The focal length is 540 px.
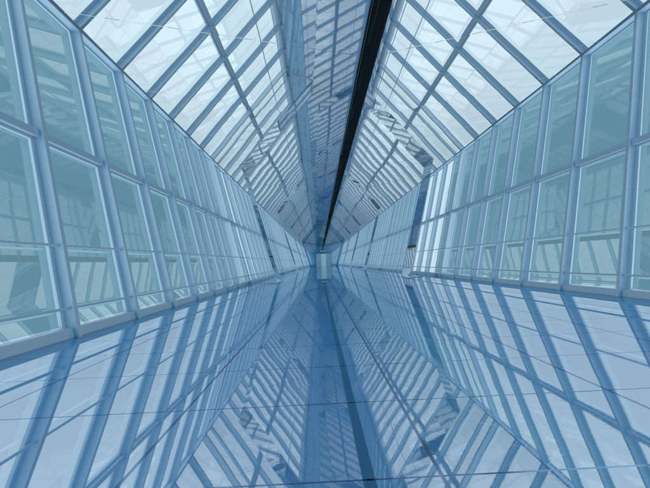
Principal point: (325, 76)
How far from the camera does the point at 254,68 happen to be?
31.0ft

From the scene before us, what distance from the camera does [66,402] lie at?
9.19 ft

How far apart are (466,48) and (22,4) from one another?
6.54m

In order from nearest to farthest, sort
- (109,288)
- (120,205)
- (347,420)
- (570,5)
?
(347,420) → (570,5) → (109,288) → (120,205)

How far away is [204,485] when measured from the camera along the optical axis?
5.43 ft

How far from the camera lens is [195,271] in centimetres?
2416

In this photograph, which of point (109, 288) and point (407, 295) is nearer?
point (407, 295)

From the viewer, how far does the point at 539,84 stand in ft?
42.1

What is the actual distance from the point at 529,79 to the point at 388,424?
1081 cm

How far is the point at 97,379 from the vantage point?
3.36 meters

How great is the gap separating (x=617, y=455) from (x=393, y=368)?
1.75 metres

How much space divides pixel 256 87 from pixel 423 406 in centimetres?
838

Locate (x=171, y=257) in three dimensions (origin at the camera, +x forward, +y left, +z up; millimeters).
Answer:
(23613, 6735, -7958)

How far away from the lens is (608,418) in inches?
84.5

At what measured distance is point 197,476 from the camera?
173cm

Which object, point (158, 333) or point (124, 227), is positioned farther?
point (124, 227)

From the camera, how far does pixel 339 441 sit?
2.00m

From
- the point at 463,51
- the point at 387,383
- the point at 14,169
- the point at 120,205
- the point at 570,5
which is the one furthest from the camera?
the point at 14,169

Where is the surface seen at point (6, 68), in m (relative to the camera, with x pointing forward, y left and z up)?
(36.78, 21.79, 0.51)

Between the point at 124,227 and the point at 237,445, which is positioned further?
the point at 124,227

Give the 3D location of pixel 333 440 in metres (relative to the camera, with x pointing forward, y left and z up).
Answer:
(2.02, -0.03, -1.37)

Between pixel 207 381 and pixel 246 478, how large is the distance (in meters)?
1.62

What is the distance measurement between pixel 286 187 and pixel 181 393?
882 inches
